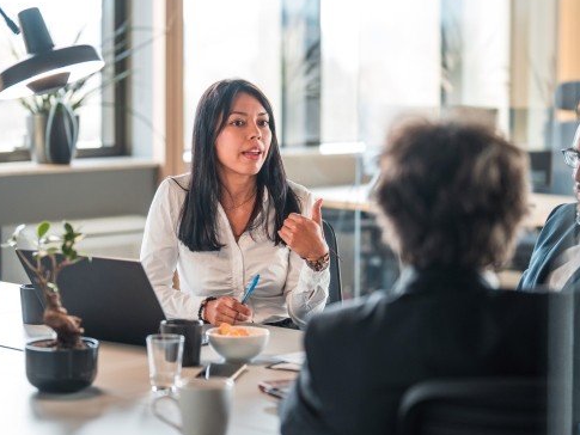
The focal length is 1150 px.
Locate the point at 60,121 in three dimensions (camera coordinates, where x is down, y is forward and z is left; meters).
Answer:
(-0.39, 4.71, 0.94)

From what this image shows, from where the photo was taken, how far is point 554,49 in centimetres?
175

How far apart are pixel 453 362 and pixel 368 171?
7.44 ft

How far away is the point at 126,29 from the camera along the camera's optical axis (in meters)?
5.23

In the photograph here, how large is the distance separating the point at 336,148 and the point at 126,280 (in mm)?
2221

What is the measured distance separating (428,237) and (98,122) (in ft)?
12.9

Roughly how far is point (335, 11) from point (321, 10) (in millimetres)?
153

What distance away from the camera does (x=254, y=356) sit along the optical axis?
2.13 meters

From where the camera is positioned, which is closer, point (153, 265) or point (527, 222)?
point (527, 222)

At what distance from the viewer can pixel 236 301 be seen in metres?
2.55

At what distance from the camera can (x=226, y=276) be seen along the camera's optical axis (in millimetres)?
2904

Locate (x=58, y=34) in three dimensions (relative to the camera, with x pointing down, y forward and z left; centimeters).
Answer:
(-79, 496, 100)

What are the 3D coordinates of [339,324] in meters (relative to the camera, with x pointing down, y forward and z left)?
(0.14, 1.48, -0.06)

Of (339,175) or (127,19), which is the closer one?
(339,175)

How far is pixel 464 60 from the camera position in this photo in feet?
7.41

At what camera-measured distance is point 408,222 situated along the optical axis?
157cm

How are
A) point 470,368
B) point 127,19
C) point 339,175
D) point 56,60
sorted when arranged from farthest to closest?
point 127,19
point 339,175
point 56,60
point 470,368

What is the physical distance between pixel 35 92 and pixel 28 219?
73.9 inches

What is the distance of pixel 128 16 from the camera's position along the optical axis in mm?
5235

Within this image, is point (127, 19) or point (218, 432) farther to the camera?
point (127, 19)

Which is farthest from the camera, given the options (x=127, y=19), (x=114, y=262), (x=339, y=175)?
(x=127, y=19)

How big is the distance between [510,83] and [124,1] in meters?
3.57

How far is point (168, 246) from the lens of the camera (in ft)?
9.70
